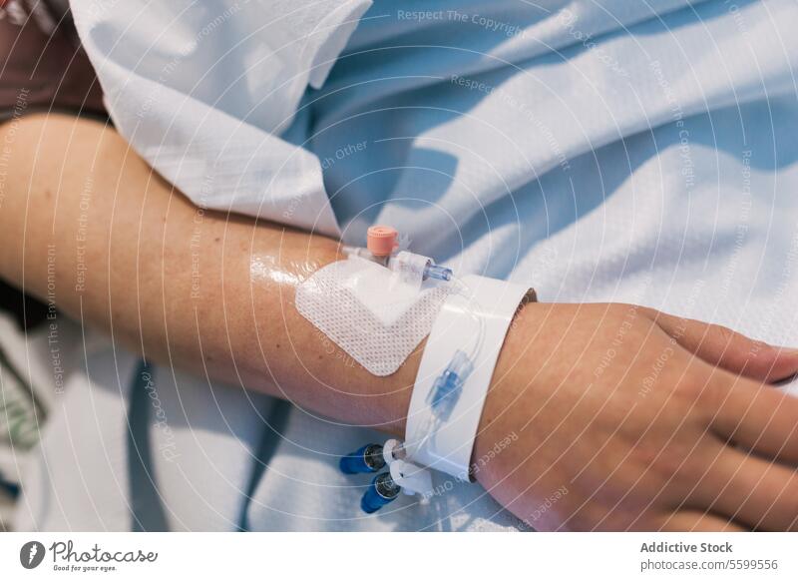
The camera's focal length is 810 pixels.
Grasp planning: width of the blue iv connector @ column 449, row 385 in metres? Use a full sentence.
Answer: Side to side, the width of the blue iv connector @ column 449, row 385 is about 0.009 m.
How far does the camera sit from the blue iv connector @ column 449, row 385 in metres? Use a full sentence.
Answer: The range from the camera to the blue iv connector @ column 449, row 385 is 0.252 m.
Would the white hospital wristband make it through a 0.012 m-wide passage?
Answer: no
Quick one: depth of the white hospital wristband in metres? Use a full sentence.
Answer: Seen from the camera, the white hospital wristband lies at a depth of 0.251 m.
